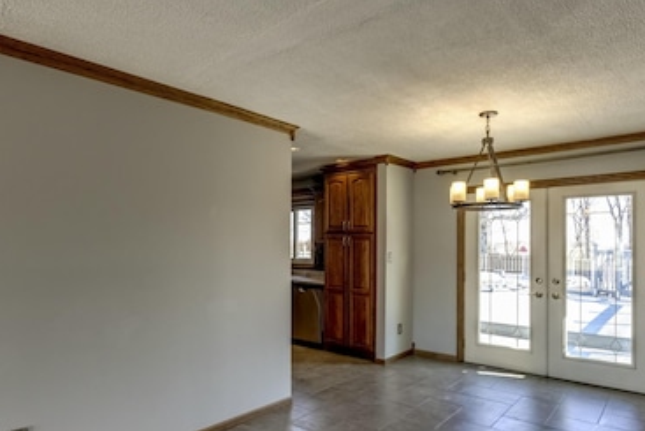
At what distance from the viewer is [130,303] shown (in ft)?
9.53

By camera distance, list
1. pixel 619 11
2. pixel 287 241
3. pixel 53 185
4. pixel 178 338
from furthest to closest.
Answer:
pixel 287 241, pixel 178 338, pixel 53 185, pixel 619 11

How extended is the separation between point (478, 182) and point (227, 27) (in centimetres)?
390

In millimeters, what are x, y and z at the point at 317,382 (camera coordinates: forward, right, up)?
(4674, -65, -1686)

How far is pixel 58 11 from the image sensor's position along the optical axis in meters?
2.15

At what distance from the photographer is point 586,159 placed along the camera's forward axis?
4.80 meters

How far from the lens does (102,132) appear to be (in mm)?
2819

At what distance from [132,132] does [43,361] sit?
143cm

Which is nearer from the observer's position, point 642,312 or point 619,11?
point 619,11

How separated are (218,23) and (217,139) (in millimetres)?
1298

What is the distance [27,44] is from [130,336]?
1.73 m

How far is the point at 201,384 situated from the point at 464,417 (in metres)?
2.09

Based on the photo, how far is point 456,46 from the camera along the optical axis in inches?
99.3

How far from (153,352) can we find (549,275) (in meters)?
3.92

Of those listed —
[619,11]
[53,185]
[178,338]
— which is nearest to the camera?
[619,11]

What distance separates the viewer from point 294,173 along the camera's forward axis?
6.71m

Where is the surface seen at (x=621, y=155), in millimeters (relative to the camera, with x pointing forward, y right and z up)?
(4597, 2784, 543)

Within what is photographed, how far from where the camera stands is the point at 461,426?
140 inches

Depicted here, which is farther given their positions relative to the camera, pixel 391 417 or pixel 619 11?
pixel 391 417

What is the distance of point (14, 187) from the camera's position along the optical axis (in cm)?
244

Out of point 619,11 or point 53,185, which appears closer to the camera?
point 619,11

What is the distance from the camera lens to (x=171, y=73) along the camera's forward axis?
2.90 meters

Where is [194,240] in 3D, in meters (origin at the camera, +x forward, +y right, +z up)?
(3.31, -0.91, -0.18)
